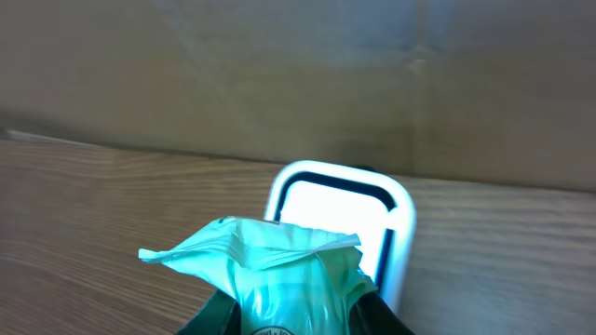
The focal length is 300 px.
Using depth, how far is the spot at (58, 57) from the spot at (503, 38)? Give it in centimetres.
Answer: That's roughly 33.5 cm.
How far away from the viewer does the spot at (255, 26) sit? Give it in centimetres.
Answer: That's 17.2 cm.
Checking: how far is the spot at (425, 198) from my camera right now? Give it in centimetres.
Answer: Roughly 24.2 cm.
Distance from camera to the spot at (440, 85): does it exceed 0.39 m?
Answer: no
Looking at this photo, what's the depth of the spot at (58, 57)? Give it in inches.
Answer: 10.5 in from the camera.
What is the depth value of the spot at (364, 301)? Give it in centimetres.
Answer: Approximately 6.7 cm.
